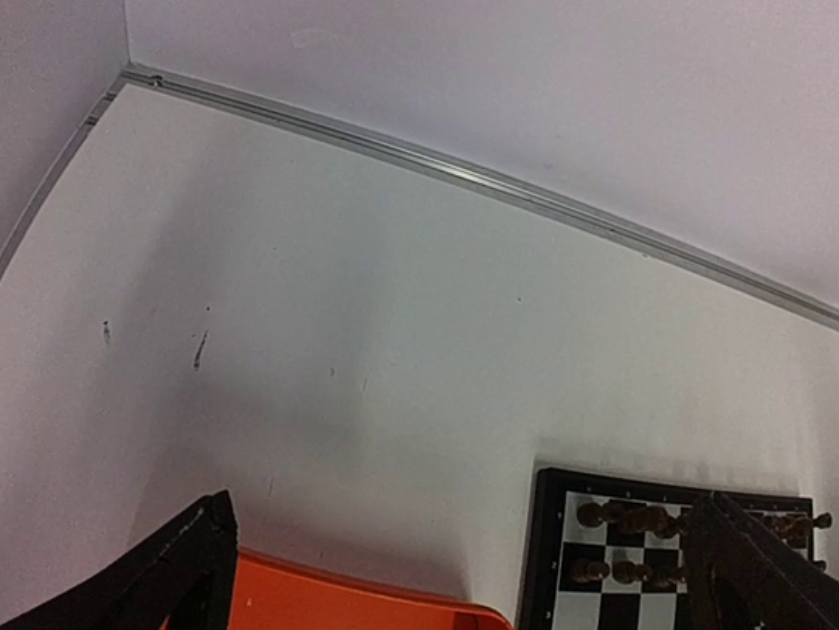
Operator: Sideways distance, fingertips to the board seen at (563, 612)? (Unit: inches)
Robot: 2.4 inches to the right, roughly.
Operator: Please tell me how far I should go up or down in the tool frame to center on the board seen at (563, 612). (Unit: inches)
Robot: You'd move 8.5 inches down.
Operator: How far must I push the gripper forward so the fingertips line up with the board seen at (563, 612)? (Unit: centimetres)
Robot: I'd say 9.0 centimetres.
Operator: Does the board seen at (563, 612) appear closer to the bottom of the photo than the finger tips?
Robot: Yes.
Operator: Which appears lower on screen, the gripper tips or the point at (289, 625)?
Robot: The point at (289, 625) is lower in the shot.
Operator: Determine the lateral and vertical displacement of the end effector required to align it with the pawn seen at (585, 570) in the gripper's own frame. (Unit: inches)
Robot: The gripper should go 2.9 inches to the right and 7.7 inches down.
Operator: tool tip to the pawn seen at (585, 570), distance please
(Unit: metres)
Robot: Roughly 0.235 metres.
